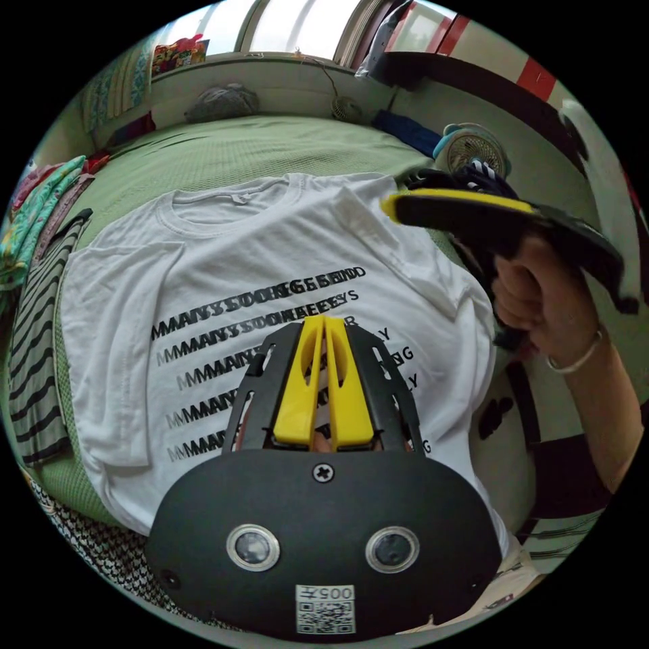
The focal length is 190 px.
How far away does the spot at (245, 301) sit from the point where this was shot?

Roughly 17.3 cm.

depth check: the spot at (195, 341) vs the spot at (426, 288), which is farther

The spot at (426, 288).

I'm checking: the spot at (345, 490) further than 8 cm from the camera?

No.

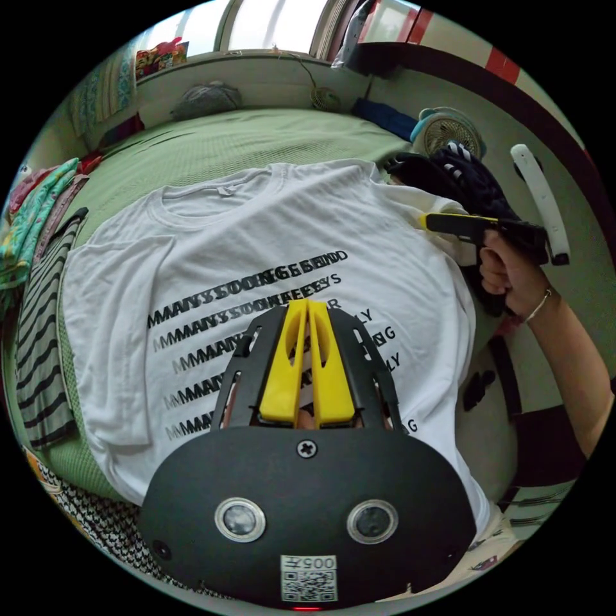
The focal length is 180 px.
How far away does the spot at (190, 401) sit from the point where this was shot?

Roughly 13.3 cm.

depth check: the spot at (204, 382) vs the spot at (361, 391), which is farther

The spot at (204, 382).

I'm checking: the spot at (376, 417) further than 10 cm from the camera?

No.

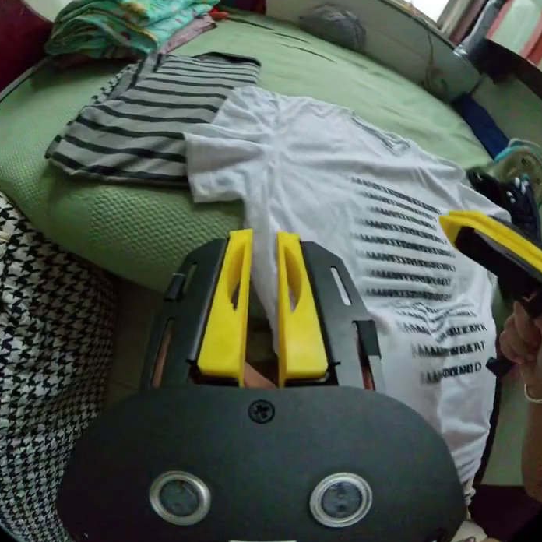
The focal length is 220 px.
How far away does the spot at (225, 192) sit from the point where this was shot?

Roughly 27.6 cm.

depth check: the spot at (298, 330) vs the spot at (241, 196), which is farther

The spot at (241, 196).

I'm checking: the spot at (323, 226) further than 40 cm from the camera?

No.

